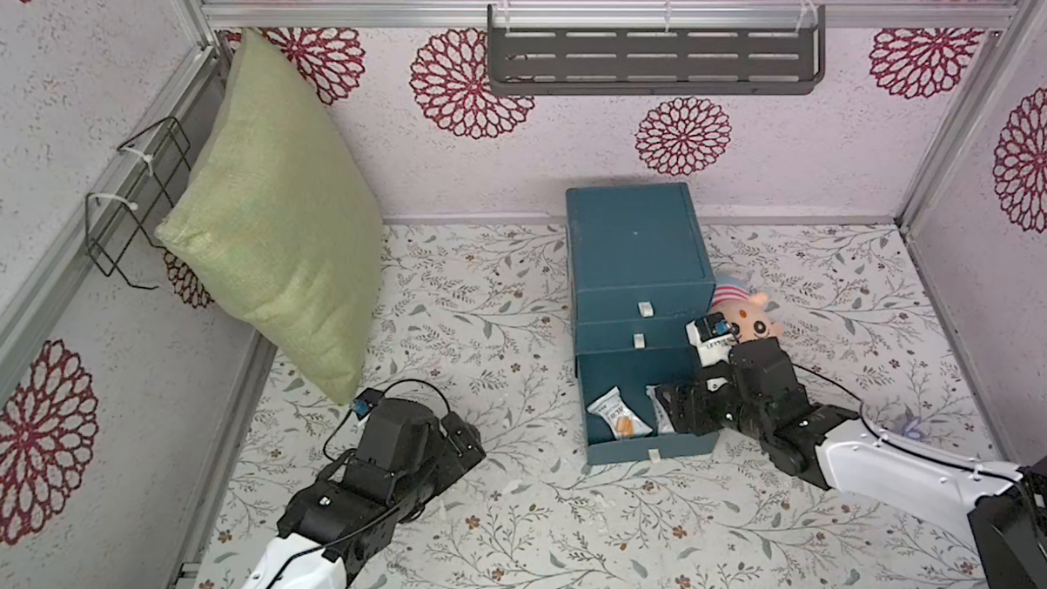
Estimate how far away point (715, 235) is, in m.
1.230
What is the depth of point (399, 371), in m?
1.039
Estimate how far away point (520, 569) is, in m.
0.843
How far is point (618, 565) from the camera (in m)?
0.845
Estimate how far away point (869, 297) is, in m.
1.128
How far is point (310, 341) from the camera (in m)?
0.897
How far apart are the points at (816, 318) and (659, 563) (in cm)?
50.3
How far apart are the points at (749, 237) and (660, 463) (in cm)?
51.3
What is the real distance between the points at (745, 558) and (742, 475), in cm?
11.7
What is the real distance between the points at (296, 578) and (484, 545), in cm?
38.0
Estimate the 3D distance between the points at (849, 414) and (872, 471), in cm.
8.7
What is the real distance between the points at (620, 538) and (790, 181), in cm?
73.7
